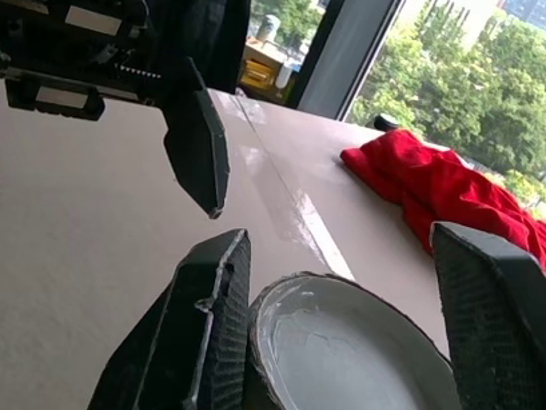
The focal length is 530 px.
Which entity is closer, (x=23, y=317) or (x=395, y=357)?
(x=395, y=357)

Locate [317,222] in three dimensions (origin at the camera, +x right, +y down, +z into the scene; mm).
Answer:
(39, 15, 475)

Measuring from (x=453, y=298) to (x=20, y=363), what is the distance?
23.3 cm

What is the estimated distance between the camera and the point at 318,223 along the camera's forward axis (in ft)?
1.555

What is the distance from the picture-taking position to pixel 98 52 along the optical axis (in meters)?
0.204

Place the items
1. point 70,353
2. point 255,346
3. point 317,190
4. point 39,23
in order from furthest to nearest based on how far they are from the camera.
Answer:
1. point 317,190
2. point 70,353
3. point 39,23
4. point 255,346

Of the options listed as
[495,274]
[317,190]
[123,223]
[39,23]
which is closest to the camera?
[495,274]

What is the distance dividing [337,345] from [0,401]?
0.651 ft

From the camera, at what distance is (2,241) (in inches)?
12.54

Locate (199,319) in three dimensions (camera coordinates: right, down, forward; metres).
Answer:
(-0.009, 0.015, 0.069)

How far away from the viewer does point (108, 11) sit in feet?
0.622

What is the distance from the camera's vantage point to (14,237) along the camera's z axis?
1.067 feet

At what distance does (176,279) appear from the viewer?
7.8 cm

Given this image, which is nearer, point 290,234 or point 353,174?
point 290,234

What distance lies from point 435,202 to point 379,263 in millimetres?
119

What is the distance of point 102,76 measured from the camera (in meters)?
0.210

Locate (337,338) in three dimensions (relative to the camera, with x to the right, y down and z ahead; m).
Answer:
(0.013, 0.027, 0.109)

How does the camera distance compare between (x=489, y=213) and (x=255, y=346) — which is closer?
(x=255, y=346)

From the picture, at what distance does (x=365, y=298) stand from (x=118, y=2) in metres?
0.142

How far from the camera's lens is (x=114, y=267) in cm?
33.3

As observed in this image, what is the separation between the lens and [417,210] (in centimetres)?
54.3

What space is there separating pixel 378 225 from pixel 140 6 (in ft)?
1.206

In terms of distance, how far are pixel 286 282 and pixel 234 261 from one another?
0.029m
